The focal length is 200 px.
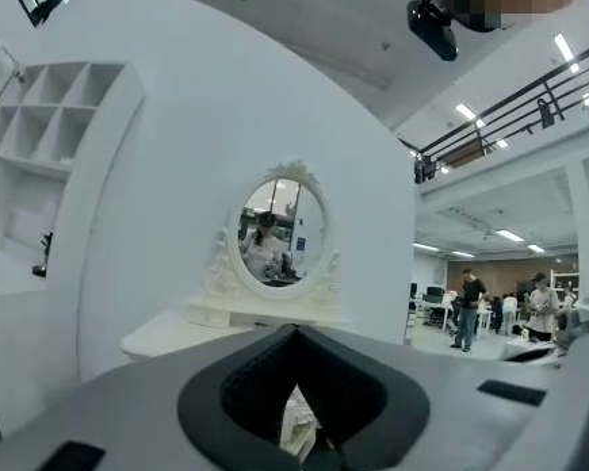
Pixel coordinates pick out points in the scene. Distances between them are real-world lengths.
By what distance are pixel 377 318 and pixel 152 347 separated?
1.134 m

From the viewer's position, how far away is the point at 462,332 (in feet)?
11.561

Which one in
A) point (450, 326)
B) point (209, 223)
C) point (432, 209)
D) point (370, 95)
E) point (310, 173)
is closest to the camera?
point (209, 223)

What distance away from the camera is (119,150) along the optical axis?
2.820 feet

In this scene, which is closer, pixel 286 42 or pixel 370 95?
pixel 286 42

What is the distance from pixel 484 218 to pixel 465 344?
113.47 inches

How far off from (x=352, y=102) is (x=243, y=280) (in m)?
1.397

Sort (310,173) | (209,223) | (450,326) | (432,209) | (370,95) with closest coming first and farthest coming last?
(209,223), (310,173), (432,209), (370,95), (450,326)

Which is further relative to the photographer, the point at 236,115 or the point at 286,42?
the point at 286,42

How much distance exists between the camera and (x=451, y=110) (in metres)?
3.974

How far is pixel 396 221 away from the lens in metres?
1.258

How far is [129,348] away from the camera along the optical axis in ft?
1.442

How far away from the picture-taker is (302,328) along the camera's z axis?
102 mm

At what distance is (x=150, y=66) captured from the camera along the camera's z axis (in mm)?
924

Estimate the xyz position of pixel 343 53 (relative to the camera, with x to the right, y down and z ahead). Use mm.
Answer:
(1130, -4249, 3714)

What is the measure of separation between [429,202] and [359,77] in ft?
11.723

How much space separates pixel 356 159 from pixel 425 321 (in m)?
6.559

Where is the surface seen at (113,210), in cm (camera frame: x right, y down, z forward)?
(-91.8, -11.8, 83.6)

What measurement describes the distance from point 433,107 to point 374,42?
2228mm

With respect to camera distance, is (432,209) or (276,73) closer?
(276,73)

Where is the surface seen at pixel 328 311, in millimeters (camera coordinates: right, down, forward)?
(175, 401, 1027)

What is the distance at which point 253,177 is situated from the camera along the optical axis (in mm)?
997

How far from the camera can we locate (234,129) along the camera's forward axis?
3.402 ft
